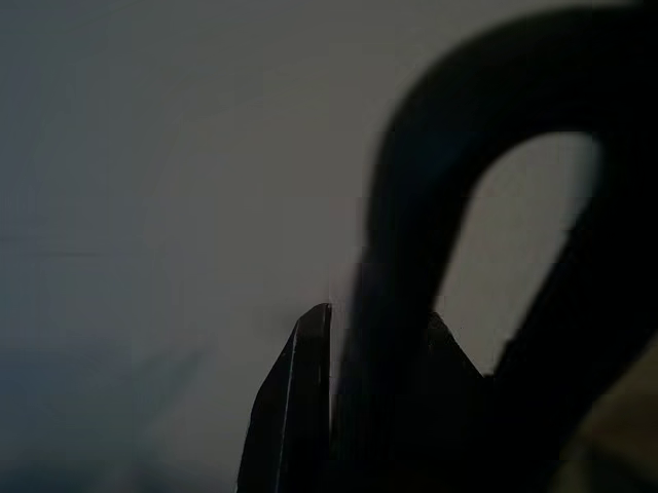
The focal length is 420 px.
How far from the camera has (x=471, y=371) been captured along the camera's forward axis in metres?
0.08

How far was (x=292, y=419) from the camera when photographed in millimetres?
72

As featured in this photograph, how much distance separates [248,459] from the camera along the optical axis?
6.8cm

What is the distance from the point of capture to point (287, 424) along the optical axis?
7.1 cm

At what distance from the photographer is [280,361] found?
0.09 metres

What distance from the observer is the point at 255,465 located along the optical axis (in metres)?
0.07

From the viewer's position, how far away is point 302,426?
0.07 metres

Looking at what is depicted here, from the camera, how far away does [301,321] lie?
10.0cm

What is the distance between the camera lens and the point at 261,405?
0.08m
